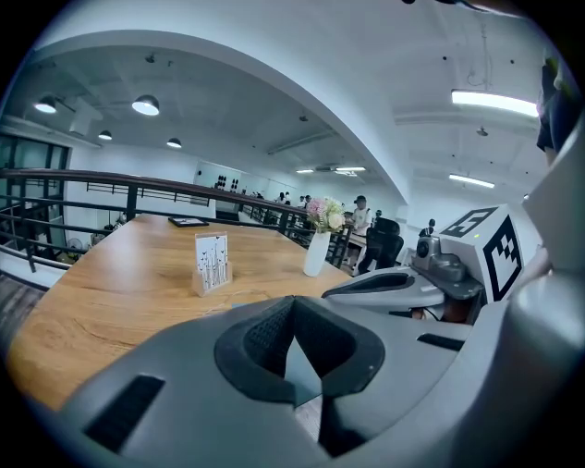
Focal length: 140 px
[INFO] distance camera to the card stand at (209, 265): 304 millimeters
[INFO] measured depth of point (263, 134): 4128 millimeters
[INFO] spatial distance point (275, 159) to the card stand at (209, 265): 6013 millimeters
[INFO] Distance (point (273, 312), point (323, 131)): 4489 millimeters
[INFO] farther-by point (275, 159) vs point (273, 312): 5302 millimeters
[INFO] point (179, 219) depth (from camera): 716 millimeters
